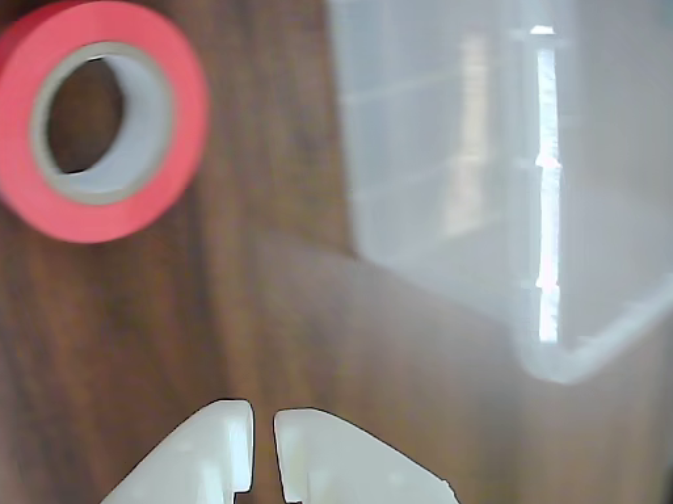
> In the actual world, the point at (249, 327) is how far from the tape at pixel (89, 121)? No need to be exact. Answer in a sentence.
The real-world distance between the point at (249, 327) and the tape at pixel (89, 121) is approximately 0.09 m.
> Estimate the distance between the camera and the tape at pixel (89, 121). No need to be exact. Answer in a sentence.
The z-distance from the camera to the tape at pixel (89, 121) is 0.15 m.
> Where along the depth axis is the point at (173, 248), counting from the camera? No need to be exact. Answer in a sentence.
The distance from the camera to the point at (173, 248) is 0.18 m.
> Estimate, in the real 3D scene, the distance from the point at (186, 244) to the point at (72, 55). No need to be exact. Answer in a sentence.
From the point at (186, 244) to the point at (72, 55) it is 0.07 m.
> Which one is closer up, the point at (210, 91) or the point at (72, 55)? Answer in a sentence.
Of the point at (210, 91) and the point at (72, 55), the one in front from the camera's view is the point at (72, 55).
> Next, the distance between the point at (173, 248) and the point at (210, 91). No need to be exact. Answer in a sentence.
A string stretched from the point at (173, 248) to the point at (210, 91) would measure 0.05 m.
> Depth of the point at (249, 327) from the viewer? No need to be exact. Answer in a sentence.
From where the picture was taken, the point at (249, 327) is about 0.20 m away.
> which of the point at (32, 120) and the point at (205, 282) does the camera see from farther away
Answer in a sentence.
Of the two, the point at (32, 120) and the point at (205, 282), the farther is the point at (205, 282).
